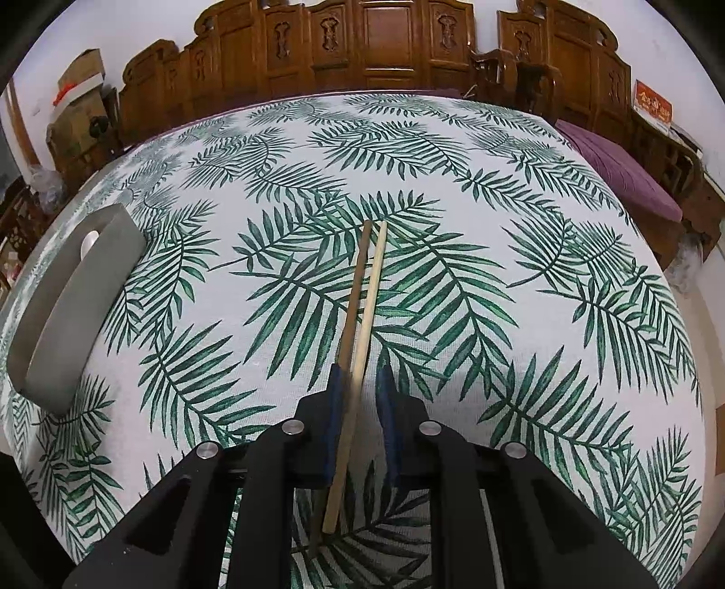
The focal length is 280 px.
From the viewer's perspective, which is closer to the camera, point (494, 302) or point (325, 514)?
point (325, 514)

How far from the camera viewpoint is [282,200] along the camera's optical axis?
9.09 inches

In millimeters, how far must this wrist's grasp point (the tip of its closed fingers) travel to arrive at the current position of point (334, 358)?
22

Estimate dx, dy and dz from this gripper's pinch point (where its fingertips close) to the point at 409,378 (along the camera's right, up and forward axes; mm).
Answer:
(23, 0, 4)

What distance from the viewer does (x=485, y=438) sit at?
0.112m

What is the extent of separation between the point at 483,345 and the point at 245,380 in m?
0.130

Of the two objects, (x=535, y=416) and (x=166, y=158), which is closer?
(x=535, y=416)

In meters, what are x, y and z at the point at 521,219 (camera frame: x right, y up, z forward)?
(0.133, 0.071, 0.196)

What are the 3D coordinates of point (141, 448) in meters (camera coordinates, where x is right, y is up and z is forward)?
(-0.133, -0.086, 0.113)

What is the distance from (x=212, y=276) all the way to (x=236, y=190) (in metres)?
0.121

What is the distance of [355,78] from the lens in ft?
2.850

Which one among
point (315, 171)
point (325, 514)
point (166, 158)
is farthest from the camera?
point (166, 158)

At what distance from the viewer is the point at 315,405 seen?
0.092 metres

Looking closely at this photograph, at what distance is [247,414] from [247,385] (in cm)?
1.6

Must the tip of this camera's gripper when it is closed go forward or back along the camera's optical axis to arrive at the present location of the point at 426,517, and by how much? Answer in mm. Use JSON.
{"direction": "back", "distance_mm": 35}

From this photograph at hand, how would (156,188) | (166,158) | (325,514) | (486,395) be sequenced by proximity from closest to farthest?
(325,514) < (486,395) < (156,188) < (166,158)

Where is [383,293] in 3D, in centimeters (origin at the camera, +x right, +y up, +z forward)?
(1.3, 0.7, 16.4)

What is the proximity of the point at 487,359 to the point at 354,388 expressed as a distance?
0.071m

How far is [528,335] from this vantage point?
0.460 ft

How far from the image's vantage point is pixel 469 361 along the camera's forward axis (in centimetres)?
13.6

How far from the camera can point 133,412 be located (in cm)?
12.6

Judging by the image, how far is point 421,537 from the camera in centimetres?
8.9

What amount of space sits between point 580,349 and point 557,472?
7.6 centimetres

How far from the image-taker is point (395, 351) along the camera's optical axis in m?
0.143

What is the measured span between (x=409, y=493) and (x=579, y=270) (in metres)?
0.193

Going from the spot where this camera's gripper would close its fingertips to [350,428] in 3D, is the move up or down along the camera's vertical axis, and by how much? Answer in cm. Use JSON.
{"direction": "down", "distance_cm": 2.1}
